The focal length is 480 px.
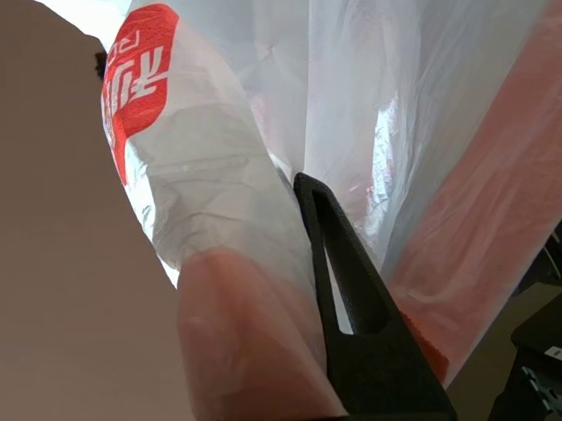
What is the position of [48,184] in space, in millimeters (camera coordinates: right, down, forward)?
(-375, -42, 748)

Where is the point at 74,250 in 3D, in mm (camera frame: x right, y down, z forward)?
(-332, 64, 747)

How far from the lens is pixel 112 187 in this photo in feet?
2.516

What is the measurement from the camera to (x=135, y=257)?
765 millimetres

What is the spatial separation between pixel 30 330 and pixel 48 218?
17.7cm

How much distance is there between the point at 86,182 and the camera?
2.493 ft

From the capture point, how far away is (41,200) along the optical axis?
0.743m

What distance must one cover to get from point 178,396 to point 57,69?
56.7cm

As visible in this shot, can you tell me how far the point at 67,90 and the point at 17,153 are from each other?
0.130 m

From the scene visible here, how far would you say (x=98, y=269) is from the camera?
0.752m

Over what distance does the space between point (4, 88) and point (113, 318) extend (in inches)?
16.18

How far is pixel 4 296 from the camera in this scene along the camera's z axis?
0.722 metres

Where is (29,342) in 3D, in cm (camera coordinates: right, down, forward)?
(-39.5, 20.7, 72.4)

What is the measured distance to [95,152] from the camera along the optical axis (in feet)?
2.504

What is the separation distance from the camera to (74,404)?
0.729 m

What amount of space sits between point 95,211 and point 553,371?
65.1cm

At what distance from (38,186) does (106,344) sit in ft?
0.908

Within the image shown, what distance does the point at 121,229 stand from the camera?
767mm
